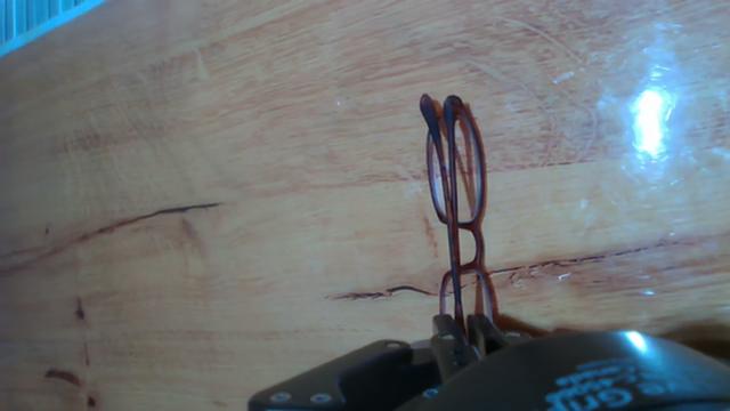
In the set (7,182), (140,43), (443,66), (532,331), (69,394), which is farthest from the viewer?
(7,182)

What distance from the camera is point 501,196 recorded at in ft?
0.742

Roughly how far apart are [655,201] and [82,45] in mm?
434

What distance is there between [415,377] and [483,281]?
0.371ft

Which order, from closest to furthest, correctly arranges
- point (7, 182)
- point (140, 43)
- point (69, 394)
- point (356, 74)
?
1. point (356, 74)
2. point (140, 43)
3. point (69, 394)
4. point (7, 182)

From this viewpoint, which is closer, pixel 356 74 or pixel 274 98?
pixel 356 74

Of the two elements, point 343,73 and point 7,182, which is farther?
point 7,182

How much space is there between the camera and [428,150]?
0.806ft

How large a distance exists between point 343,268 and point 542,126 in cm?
12.5

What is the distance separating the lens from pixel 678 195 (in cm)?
18.9

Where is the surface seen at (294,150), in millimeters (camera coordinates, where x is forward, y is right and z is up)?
(294, -44, 33)

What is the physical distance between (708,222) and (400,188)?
128 mm

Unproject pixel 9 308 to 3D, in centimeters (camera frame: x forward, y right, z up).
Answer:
(51.3, -36.0, -10.0)

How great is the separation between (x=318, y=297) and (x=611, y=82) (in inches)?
7.04

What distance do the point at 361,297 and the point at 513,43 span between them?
5.63 inches

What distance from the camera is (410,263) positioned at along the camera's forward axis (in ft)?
0.830

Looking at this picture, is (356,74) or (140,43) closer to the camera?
(356,74)

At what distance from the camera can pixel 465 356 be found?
11.9 cm

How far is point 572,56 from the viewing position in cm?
20.9

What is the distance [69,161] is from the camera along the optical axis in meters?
0.439

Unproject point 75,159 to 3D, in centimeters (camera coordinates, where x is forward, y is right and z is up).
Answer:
(43.3, -24.8, 4.0)

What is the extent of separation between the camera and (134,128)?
0.384m

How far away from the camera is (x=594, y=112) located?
204mm
